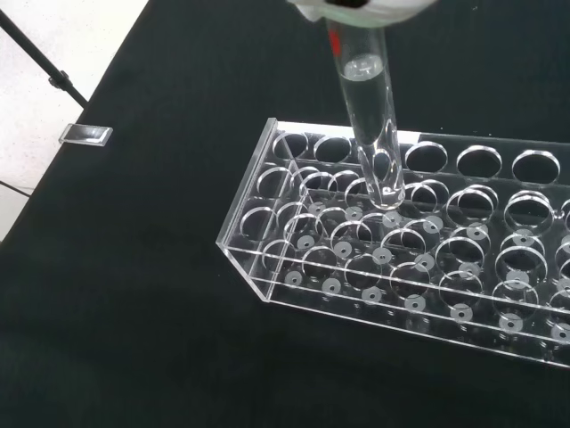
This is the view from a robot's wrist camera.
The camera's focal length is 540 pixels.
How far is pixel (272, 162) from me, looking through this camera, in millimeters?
Pixel (272, 162) sits about 292 mm away.
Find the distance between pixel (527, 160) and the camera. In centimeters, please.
It's roughly 31.9 cm from the lens.
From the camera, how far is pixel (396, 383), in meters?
Estimated at 0.278 m.
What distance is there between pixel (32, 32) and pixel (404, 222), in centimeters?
roughly 211.3 cm
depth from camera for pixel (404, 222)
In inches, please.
Maybe 12.4 in.
